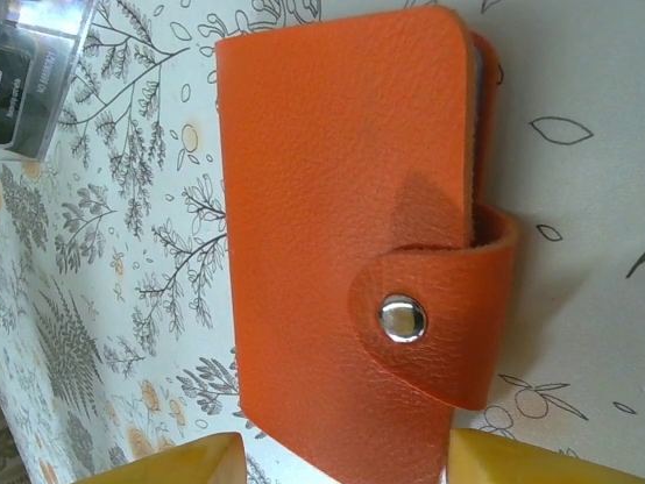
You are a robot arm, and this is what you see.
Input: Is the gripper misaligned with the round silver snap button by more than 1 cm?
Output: yes
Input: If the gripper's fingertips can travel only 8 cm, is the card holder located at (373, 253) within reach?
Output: yes
